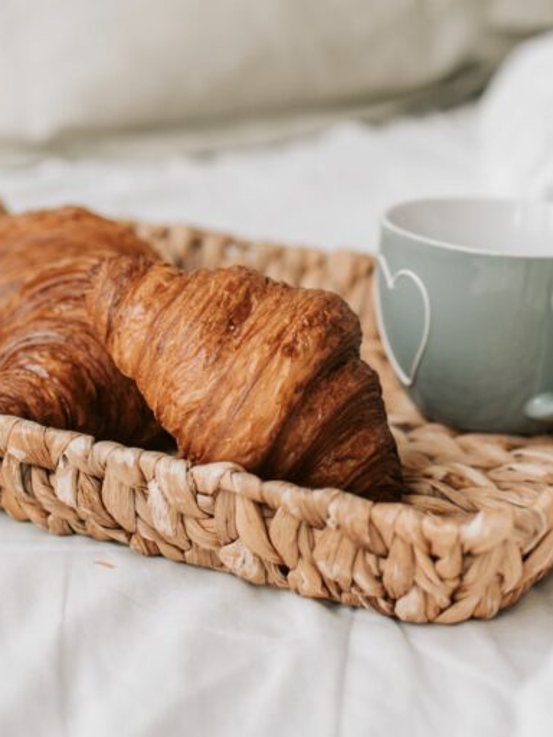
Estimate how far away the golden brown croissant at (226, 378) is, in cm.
43.7
